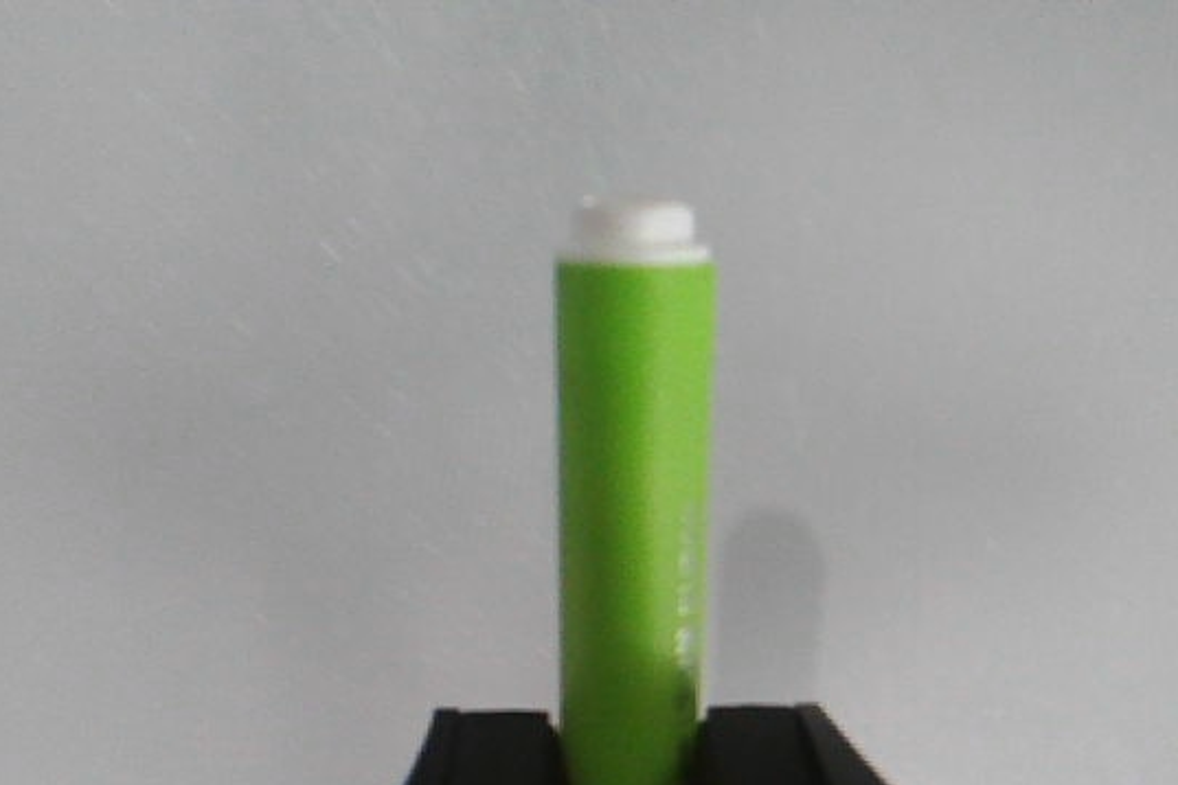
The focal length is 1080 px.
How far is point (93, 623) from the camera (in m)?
0.176
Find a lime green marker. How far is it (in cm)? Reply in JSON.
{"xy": [635, 279], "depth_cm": 8.8}
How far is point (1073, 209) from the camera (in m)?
0.157
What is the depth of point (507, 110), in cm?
16.2
